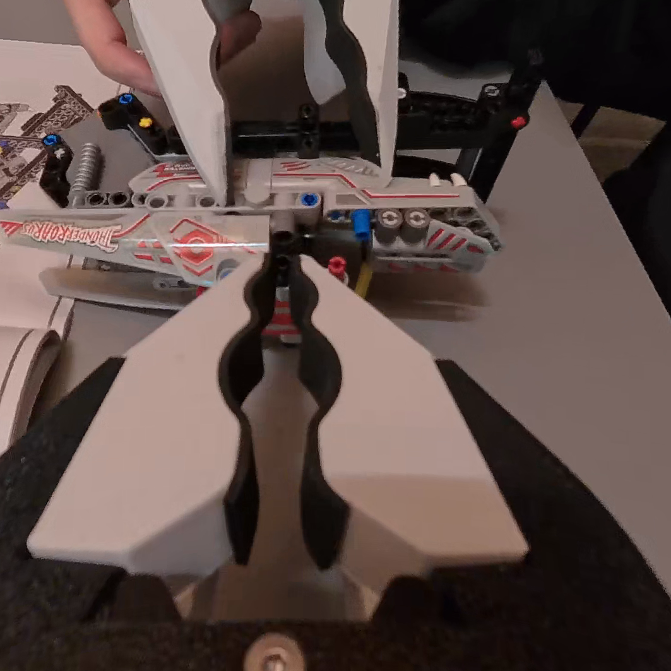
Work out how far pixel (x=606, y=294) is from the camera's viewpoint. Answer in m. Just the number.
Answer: 0.239
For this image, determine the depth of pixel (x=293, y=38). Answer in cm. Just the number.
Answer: 31.0
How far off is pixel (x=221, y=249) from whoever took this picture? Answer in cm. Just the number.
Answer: 14.8
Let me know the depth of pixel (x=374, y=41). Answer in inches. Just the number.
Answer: 6.2
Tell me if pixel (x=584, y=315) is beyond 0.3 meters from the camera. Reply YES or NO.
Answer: NO
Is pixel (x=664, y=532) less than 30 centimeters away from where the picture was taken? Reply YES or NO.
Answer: YES
